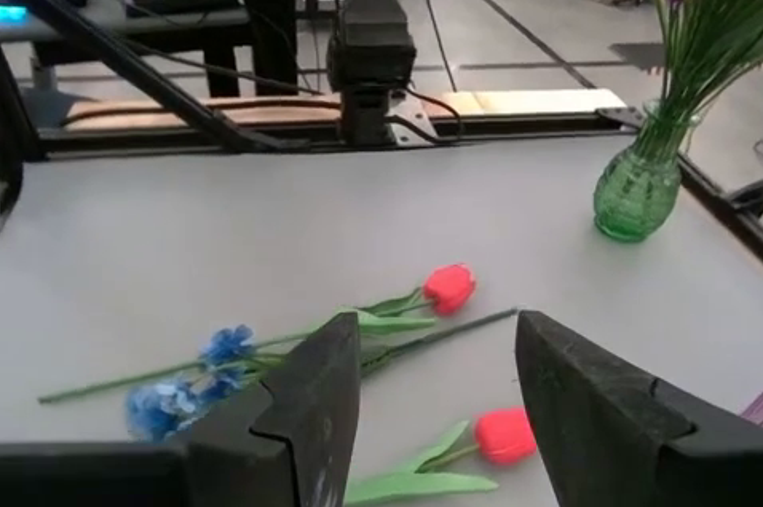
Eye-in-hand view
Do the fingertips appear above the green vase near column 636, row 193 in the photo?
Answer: Nope.
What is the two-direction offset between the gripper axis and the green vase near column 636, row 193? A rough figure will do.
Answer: Right 221 millimeters; down 66 millimeters.
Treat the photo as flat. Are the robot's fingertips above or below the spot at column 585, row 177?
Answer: Below.
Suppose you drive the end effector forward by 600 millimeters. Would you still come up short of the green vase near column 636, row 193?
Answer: Nope.
